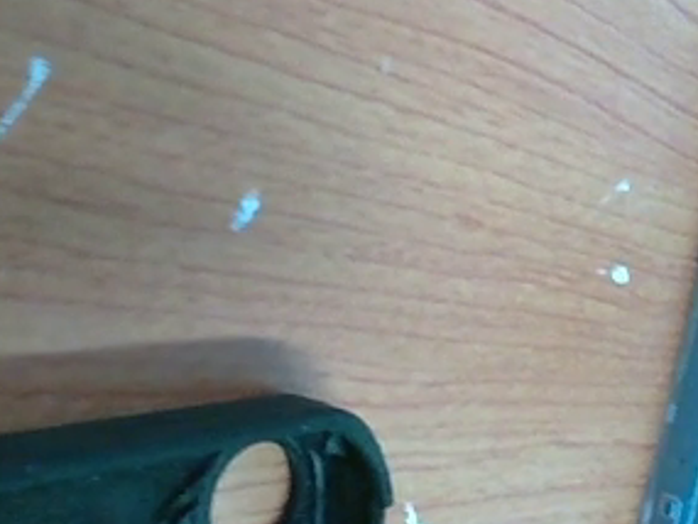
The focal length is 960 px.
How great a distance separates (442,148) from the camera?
158mm

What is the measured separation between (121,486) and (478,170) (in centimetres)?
8.4

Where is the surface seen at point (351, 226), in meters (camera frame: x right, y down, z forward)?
(0.000, -0.005, 0.145)

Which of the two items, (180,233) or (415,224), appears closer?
(180,233)

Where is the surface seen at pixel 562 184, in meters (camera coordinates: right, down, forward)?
(0.039, -0.014, 0.185)

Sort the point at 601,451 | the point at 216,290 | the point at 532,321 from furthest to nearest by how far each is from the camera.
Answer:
1. the point at 601,451
2. the point at 532,321
3. the point at 216,290

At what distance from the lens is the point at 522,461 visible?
0.614 feet

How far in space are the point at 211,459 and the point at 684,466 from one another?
13.8 cm

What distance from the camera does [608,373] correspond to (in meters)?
0.207

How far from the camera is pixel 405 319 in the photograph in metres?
0.157

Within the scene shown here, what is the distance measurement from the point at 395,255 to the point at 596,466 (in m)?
0.084

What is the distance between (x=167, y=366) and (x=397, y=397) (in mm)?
48

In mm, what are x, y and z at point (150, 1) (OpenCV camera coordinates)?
(-24, -31, 114)

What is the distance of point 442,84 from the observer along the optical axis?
0.156 m

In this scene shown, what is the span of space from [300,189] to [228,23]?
0.026 metres

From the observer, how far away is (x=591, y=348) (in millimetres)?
200

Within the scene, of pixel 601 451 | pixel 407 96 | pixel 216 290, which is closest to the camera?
pixel 216 290

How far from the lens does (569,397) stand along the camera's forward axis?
0.197 m

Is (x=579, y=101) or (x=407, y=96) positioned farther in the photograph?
(x=579, y=101)

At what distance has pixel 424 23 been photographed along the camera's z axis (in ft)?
0.497

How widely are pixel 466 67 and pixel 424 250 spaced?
1.21 inches

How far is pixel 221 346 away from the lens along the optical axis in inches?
5.07
